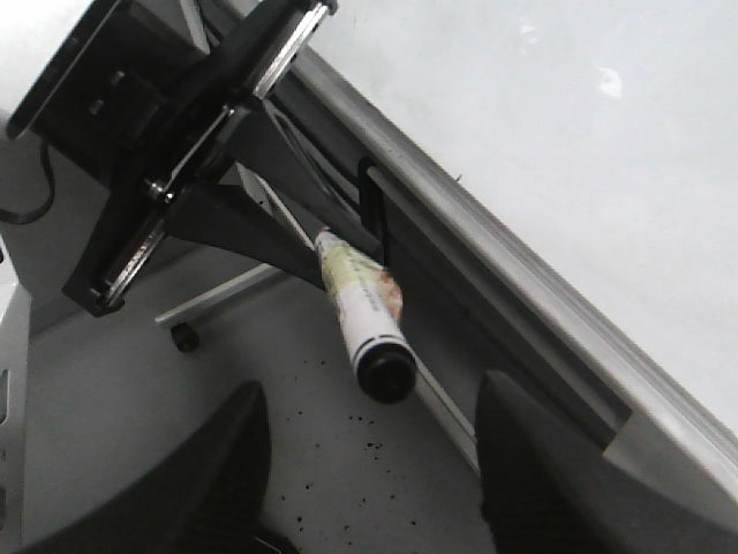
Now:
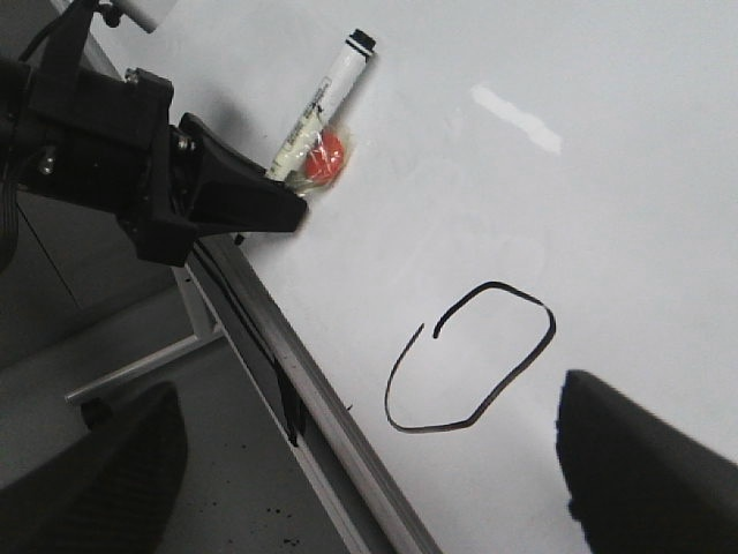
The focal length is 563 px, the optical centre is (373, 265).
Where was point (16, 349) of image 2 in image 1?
hidden
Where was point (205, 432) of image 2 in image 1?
[286, 350]
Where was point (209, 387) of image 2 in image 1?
[286, 310]
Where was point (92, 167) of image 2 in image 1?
moved
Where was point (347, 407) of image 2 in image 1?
[456, 178]
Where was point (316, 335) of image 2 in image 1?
[418, 120]
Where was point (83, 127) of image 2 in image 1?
moved
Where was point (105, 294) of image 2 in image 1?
hidden
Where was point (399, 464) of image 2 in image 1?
[510, 211]
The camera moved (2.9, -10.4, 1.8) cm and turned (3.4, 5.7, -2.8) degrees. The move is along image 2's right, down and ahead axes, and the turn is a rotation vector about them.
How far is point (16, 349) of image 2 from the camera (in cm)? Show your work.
Match in image 1: hidden, so can't triangulate
Estimated depth ≈ 126.6 cm
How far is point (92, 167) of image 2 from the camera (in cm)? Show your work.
Match in image 1: it moved, so can't triangulate
Estimated depth ≈ 25.5 cm
